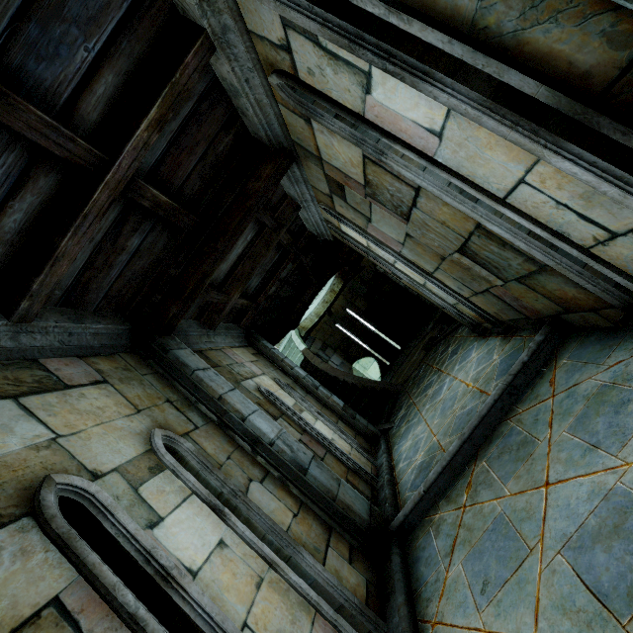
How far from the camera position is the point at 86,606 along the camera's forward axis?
5.05 ft

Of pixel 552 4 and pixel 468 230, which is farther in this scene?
pixel 468 230

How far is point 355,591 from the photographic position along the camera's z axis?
9.10ft

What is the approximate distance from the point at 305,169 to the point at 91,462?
4130 millimetres

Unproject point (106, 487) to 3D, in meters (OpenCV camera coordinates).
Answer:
(-1.42, 1.15, 2.13)

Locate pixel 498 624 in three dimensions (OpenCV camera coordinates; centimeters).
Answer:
(111, 187, 192)

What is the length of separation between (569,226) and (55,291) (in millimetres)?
4419

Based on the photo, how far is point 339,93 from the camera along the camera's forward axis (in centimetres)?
243

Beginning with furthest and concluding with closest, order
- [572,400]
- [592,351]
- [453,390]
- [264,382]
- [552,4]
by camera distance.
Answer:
[264,382] → [453,390] → [592,351] → [572,400] → [552,4]

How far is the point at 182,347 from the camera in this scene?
14.4 ft

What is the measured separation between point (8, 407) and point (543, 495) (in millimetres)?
3805

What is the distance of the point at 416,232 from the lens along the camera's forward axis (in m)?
3.89

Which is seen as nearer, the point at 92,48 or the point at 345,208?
the point at 92,48

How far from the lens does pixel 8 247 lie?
2.58 metres

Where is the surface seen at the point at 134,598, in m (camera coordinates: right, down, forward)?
(-0.95, 1.47, 1.65)

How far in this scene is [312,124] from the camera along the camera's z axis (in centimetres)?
317

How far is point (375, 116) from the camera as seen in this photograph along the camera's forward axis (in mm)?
2393

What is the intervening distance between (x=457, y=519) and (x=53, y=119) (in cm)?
466

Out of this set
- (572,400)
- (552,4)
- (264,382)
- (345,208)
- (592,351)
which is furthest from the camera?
(264,382)

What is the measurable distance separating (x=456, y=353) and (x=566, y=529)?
199 inches

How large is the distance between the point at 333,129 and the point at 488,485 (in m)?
3.54

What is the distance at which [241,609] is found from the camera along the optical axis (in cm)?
200

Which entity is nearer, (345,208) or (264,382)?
(345,208)
